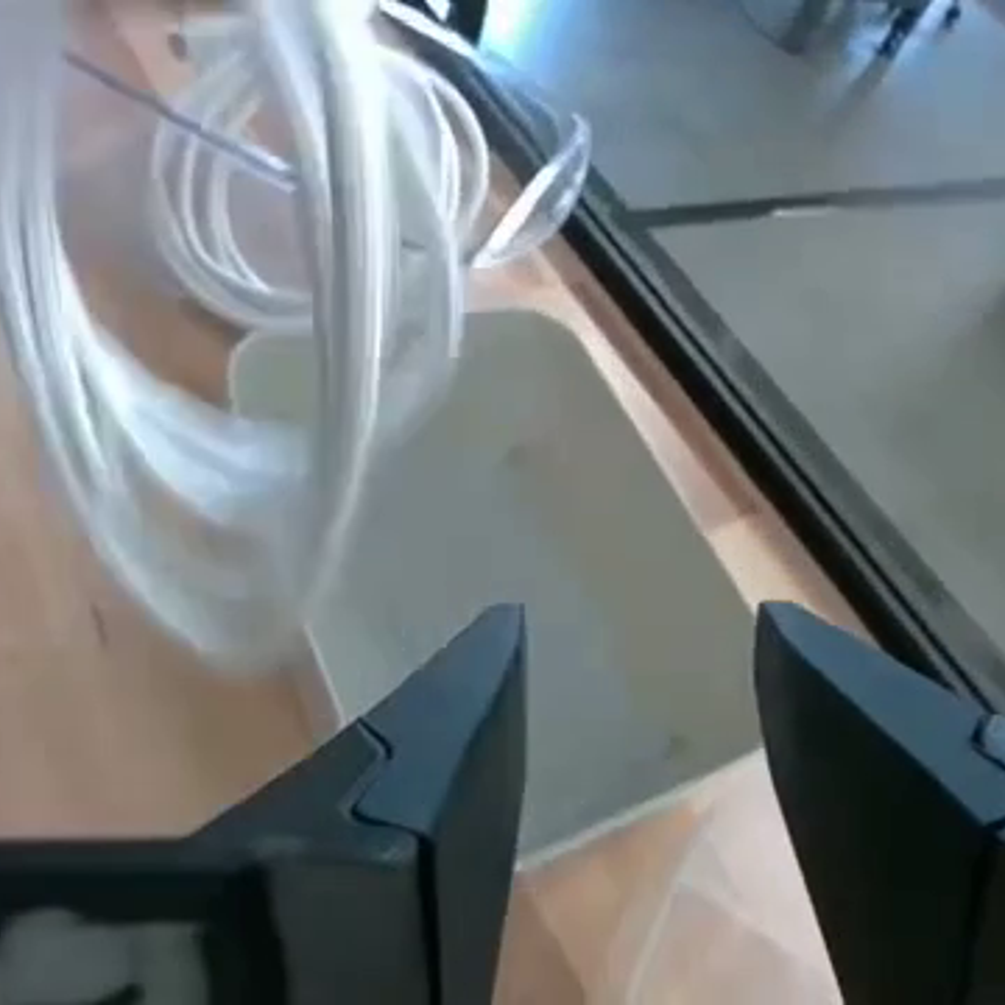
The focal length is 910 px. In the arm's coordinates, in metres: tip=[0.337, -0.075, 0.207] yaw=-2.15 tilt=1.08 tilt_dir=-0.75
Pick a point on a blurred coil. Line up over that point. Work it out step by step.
Blurred coil: at (194, 367)
Where the gripper would land: below the picture
Gap right in the picture ≈ -0.117 m
Gap up in the picture ≈ 0.237 m
Picture right, in the arm's axes = (cos(yaw), sin(yaw)) = (cos(-2.15), sin(-2.15)) = (-0.547, -0.837)
Picture up, in the arm's axes = (-sin(yaw), cos(yaw)) = (0.837, -0.547)
Move = gap right · picture right + gap up · picture up = -0.117 · (-0.547, -0.837) + 0.237 · (0.837, -0.547) = (0.262, -0.032) m
New position = tip + move = (0.337, -0.075) + (0.262, -0.032) = (0.599, -0.107) m
Distance to move = √(0.262² + (-0.032)²) = 0.264 m
Lined up before moving (within 0.02 m)? 0.264 ≥ 0.02, so no
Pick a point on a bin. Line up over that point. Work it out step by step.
Bin: at (529, 562)
Where the gripper would land: below the picture
Gap right in the picture ≈ 0.035 m
Gap up in the picture ≈ 0.170 m
Picture right, in the arm's axes = (cos(yaw), sin(yaw)) = (cos(-2.15), sin(-2.15)) = (-0.547, -0.837)
Picture up, in the arm's axes = (-sin(yaw), cos(yaw)) = (0.837, -0.547)
Move = gap right · picture right + gap up · picture up = 0.035 · (-0.547, -0.837) + 0.170 · (0.837, -0.547) = (0.123, -0.122) m
New position = tip + move = (0.337, -0.075) + (0.123, -0.122) = (0.460, -0.197) m
Distance to move = √(0.123² + (-0.122)²) = 0.173 m
Lined up before moving (within 0.02 m)? 0.173 ≥ 0.02, so no
